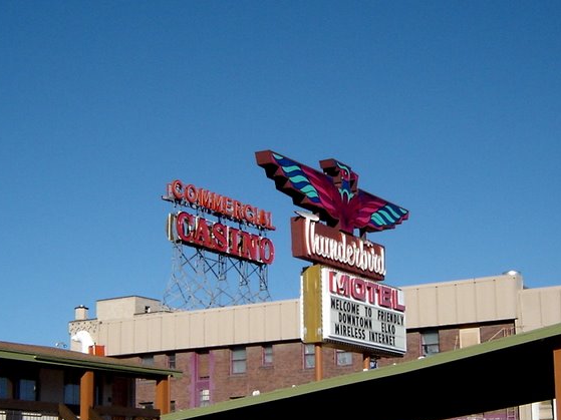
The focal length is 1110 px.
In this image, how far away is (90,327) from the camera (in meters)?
54.3

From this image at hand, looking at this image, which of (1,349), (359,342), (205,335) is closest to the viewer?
(359,342)

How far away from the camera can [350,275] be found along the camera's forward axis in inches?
1114

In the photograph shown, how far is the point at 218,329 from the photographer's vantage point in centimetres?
4970

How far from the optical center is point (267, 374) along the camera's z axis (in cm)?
4826

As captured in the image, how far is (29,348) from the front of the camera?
37025 mm

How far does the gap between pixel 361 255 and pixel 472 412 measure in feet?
24.6

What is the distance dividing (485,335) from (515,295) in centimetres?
200

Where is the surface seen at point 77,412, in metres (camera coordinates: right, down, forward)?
(-7.25, 7.25, 39.26)

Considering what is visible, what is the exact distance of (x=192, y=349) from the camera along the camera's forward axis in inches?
1981

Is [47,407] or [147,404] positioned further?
[147,404]

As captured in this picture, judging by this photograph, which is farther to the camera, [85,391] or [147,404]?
[147,404]

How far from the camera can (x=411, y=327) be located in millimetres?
45175

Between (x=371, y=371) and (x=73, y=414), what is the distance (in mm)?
16386

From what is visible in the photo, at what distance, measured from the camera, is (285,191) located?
2770 cm

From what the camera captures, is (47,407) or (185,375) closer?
(47,407)

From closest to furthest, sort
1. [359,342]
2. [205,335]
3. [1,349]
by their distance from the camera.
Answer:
[359,342], [1,349], [205,335]

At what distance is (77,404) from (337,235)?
15.6 meters

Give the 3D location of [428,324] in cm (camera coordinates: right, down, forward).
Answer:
(590, 459, 4468)

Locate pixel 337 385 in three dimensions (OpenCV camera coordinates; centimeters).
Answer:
(117, 359, 2270)

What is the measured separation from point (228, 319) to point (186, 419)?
80.7 ft

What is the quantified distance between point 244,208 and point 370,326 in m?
27.9

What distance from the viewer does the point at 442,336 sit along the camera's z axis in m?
44.7
